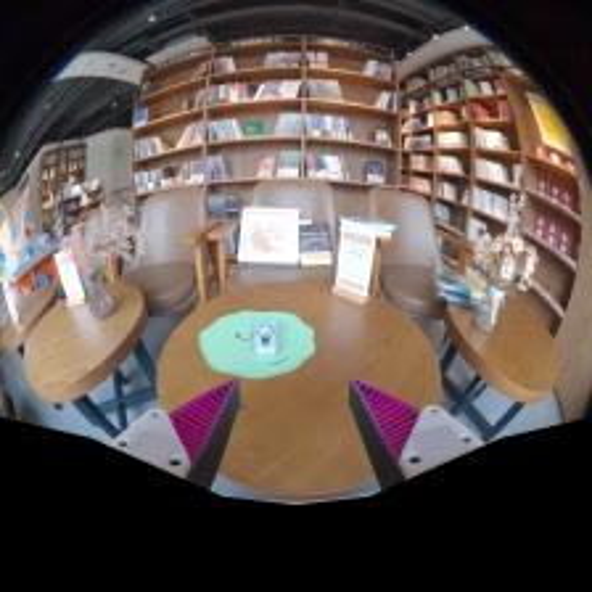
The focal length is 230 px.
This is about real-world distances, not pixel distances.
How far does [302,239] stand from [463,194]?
8.422ft

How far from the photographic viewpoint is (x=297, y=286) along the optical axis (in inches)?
28.29

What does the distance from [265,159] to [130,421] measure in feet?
7.545

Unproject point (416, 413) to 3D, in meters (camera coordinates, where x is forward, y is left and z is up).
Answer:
(0.097, -0.063, -0.062)

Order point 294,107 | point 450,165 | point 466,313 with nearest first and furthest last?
point 466,313, point 294,107, point 450,165

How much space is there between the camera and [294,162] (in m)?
1.789

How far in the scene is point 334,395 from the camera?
0.373 metres

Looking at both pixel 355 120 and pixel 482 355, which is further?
pixel 355 120

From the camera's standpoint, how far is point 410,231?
3.914 feet

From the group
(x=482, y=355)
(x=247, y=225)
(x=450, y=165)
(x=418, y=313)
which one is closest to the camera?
(x=482, y=355)

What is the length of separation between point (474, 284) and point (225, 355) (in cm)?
87.0

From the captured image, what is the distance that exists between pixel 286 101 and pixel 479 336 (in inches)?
83.17

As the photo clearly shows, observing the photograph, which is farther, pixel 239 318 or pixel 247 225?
pixel 247 225

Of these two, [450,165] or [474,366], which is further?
[450,165]

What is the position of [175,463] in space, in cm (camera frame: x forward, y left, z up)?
(6.2, 4.7, -6.6)

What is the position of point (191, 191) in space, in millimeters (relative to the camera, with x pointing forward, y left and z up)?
(1128, 596, 590)

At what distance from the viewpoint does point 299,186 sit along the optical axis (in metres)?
1.171

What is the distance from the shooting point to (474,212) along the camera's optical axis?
1.902 m

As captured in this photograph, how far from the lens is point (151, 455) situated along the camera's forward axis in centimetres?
5.9

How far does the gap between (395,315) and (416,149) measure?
3.633 meters

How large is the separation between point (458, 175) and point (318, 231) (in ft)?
7.494

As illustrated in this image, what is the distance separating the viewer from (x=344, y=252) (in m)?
0.629

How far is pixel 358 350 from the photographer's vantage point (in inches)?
18.62
